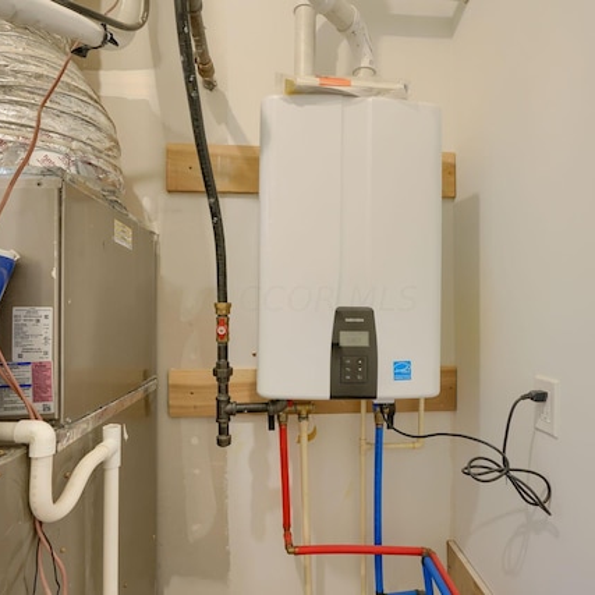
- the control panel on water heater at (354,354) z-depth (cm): 101.5
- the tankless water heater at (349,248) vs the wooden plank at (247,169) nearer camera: tankless water heater
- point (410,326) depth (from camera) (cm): 104.9
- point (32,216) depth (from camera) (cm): 75.6
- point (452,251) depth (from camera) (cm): 141.2
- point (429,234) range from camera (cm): 105.7
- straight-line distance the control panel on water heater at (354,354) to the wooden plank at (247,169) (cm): 68.0
